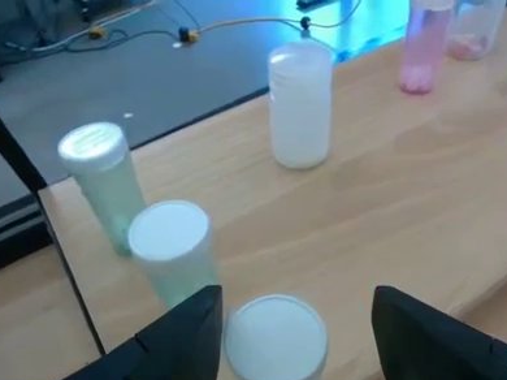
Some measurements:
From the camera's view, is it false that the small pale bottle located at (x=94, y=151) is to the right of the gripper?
yes

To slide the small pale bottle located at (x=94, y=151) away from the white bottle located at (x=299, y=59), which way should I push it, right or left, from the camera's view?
left

